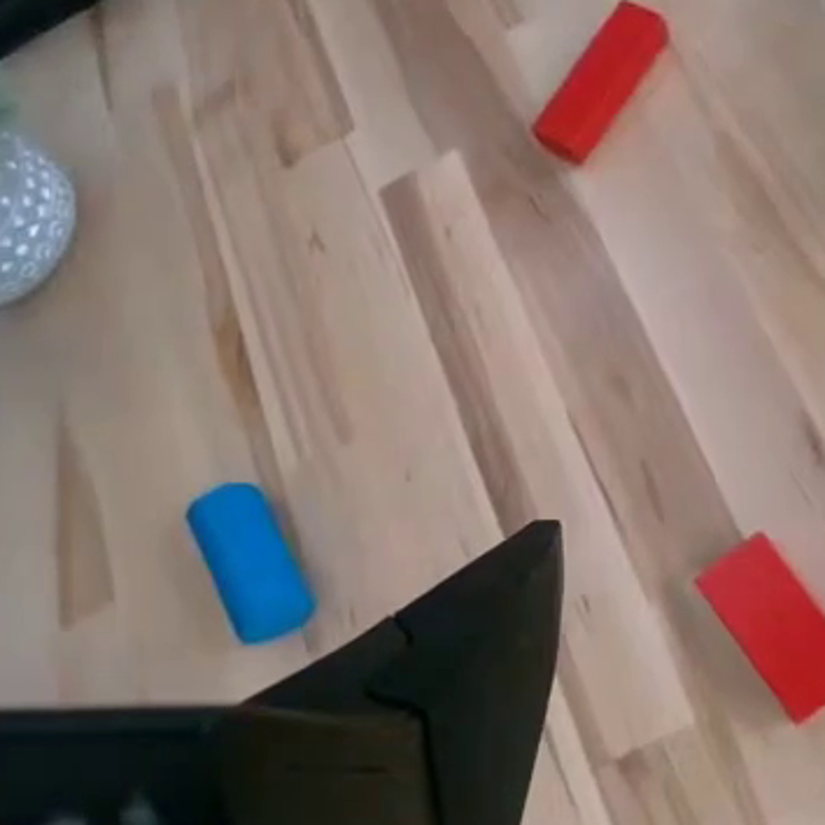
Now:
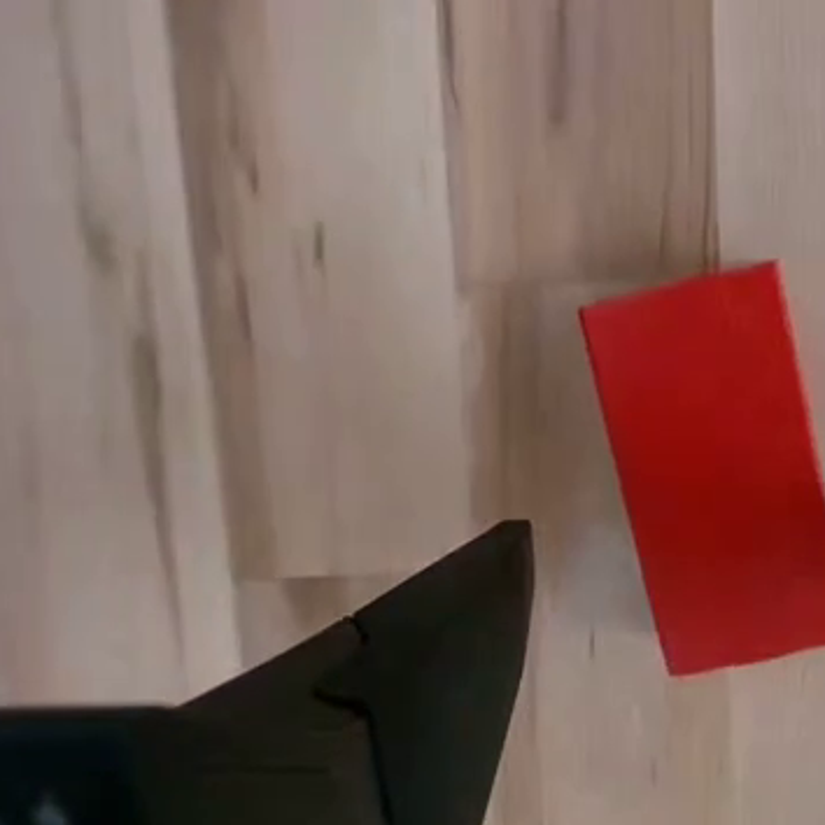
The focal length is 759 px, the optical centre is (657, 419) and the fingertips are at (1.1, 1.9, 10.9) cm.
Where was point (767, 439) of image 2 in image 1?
[790, 601]
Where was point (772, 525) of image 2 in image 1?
[803, 633]
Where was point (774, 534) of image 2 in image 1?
[806, 637]
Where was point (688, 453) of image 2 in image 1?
[759, 617]
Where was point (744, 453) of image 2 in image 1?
[780, 608]
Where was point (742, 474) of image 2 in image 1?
[783, 617]
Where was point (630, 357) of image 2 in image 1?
[721, 588]
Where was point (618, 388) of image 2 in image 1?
[722, 602]
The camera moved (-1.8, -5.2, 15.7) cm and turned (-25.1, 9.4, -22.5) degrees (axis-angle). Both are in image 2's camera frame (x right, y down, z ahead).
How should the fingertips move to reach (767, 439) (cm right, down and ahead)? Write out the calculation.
In image 1: (790, 601)
Lens distortion: small
Corrected for the turn = (790, 601) rotated by (25.1, -9.4, 22.5) degrees = (651, 283)
Shift in y = 283 - 439 = -156 px
Pixels from centre = 283 - 419 = -136 px
Depth = (focal length · move down - pixels from centre · move ahead) / shift = (759 · (-5.2) - (-136) · 15.7) / (-156) = (-3946.8 - (-2135.2)) / (-156) = -1811.6 / (-156) = 11.6 cm
Right of the camera = (x - centre x) · depth / focal length = (767 - 657) · 11.6 / 759 = 1.7 cm
Down from the camera = (y - centre y) · depth / focal length = (439 - 419) · 11.6 / 759 = 0.3 cm
From the fingertips = (right, down, depth) - fingertips = (1.7, 0.3, 11.6) - (1.1, 1.9, 10.9) = (0.6, -1.6, 0.7) cm
Is that point where the fingertips would close? maybe
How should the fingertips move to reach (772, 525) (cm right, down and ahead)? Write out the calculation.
In image 1: (803, 633)
Lens distortion: small
Corrected for the turn = (803, 633) rotated by (25.1, -9.4, 22.5) degrees = (650, 315)
Shift in y = 315 - 525 = -210 px
Pixels from centre = 315 - 419 = -104 px
Depth = (focal length · move down - pixels from centre · move ahead) / shift = (759 · (-5.2) - (-104) · 15.7) / (-210) = (-3946.8 - (-1632.8)) / (-210) = -2314 / (-210) = 11.0 cm
Right of the camera = (x - centre x) · depth / focal length = (772 - 657) · 11.0 / 759 = 1.7 cm
Down from the camera = (y - centre y) · depth / focal length = (525 - 419) · 11.0 / 759 = 1.5 cm
From the fingertips = (right, down, depth) - fingertips = (1.7, 1.5, 11.0) - (1.1, 1.9, 10.9) = (0.6, -0.4, 0.1) cm
Is that point where the fingertips would close? yes
